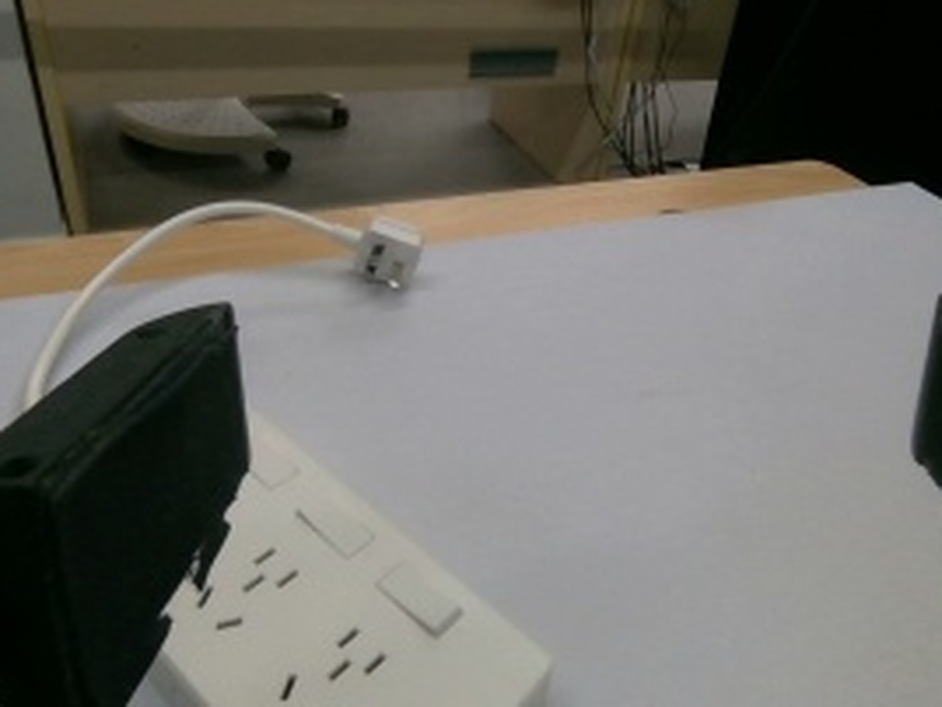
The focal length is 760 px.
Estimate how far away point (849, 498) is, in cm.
36.1
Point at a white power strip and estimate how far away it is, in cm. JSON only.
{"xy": [327, 617], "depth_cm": 25.1}
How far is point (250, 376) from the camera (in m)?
0.379
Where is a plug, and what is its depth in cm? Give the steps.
Location: (390, 246)
Edge pixels: (359, 241), (419, 261)
Apparent size = sqrt((419 - 359)^2 + (261 - 241)^2) = 63 px
Physical size ≈ 3.6 cm
Depth = focal length * physical size / apparent size = 760 * 3.6 / 63 = 43.4 cm
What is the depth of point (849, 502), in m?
0.359
